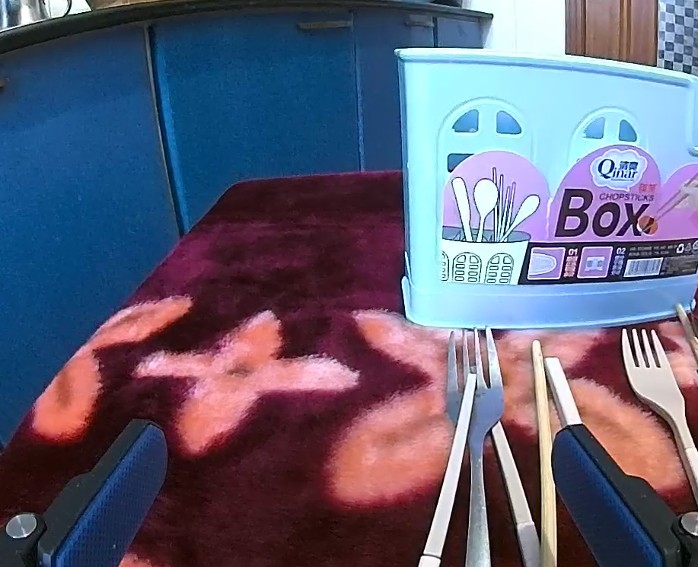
How far away from the viewer does the point at [604, 284] sit?
1. 22.4 cm
2. 33.5 cm
1
I need to know which of the point at [359, 125] and the point at [591, 498] is farther from the camera.
1. the point at [359, 125]
2. the point at [591, 498]
1
Pick the nearer of the point at [261, 502] and the point at [413, 288].
1. the point at [261, 502]
2. the point at [413, 288]
1
Please report the distance between the lens and the point at [587, 463].
1. 8.8 cm
2. 17.0 cm
3. 4.5 cm
4. 33.1 cm
1
Depth reading at the point at [266, 78]?
1. 35.1 cm
2. 70.6 cm
2
